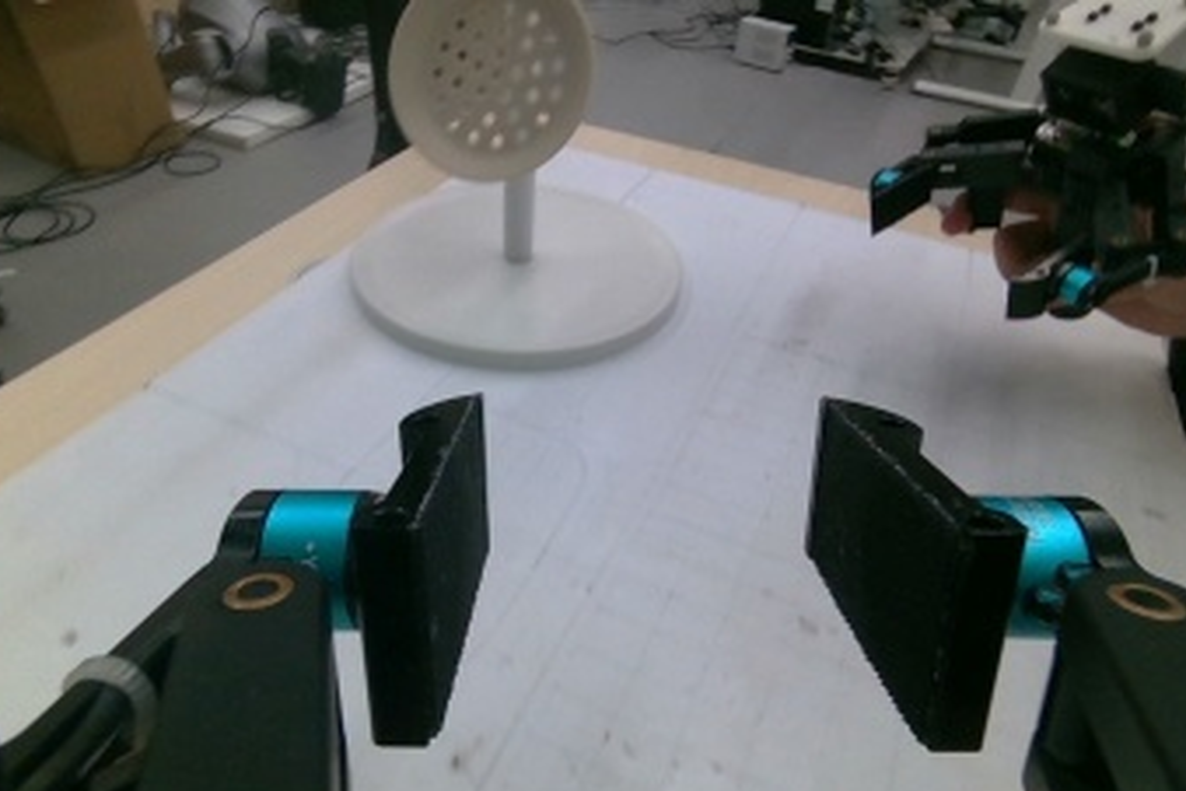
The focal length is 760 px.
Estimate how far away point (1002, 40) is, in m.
3.584
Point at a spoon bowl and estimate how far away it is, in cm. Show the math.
Pixel: (505, 82)
Opposite edges: (393, 91), (589, 91)
Apparent size = 589 - 393 = 196 px
Physical size: about 9.6 cm
Depth = focal length * physical size / apparent size = 760 * 9.6 / 196 = 37.2 cm
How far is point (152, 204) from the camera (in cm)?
181.4
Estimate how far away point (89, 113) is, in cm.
183.6
